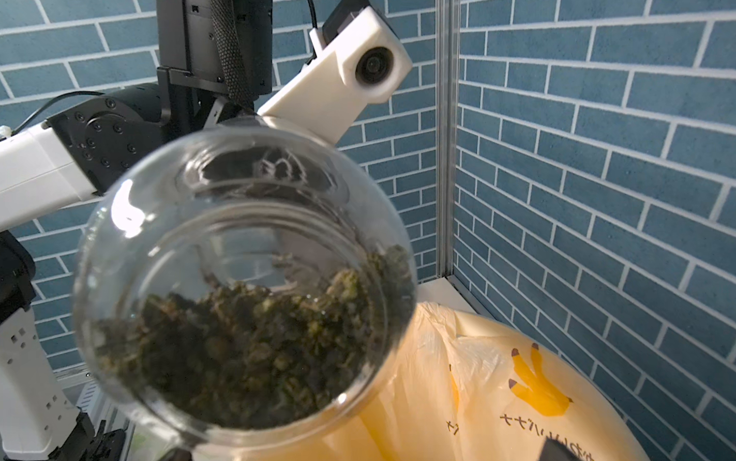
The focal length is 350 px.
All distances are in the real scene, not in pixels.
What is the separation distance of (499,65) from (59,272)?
86.8 centimetres

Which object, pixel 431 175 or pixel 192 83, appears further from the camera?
pixel 431 175

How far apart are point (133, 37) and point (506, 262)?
0.734m

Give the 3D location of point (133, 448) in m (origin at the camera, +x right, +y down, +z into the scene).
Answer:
(-0.401, 0.347, 0.553)

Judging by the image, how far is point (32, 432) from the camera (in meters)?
0.391

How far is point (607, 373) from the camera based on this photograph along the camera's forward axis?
0.517 meters

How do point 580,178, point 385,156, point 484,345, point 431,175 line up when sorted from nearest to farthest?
point 484,345, point 580,178, point 385,156, point 431,175

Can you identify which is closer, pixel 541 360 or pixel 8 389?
pixel 541 360

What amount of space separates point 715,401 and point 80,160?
0.648 metres

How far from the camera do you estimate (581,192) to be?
0.498 meters

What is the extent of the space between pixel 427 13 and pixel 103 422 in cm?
90.6

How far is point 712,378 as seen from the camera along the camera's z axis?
0.384 metres

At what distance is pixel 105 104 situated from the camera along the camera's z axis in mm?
241

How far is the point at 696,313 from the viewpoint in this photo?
1.271 feet

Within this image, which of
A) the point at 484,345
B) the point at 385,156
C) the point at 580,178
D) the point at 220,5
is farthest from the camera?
the point at 385,156

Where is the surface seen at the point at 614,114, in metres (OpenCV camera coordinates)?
(0.289, -0.125, 0.432)

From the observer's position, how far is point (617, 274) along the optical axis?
18.48 inches

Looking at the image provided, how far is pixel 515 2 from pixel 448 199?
1.268 ft

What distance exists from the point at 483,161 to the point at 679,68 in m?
0.345

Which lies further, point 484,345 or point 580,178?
point 580,178

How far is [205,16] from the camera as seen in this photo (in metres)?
0.212

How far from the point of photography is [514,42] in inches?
22.05

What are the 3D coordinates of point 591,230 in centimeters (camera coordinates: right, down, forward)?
(30.8, 0.2, 49.5)
